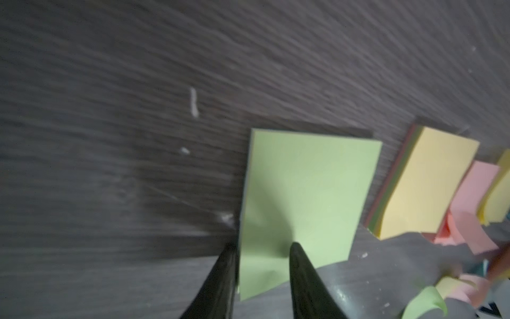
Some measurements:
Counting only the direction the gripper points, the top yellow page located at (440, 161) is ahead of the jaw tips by 4.3cm.
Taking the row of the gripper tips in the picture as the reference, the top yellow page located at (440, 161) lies above it.
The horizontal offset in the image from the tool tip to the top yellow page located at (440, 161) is 12.2cm to the right.
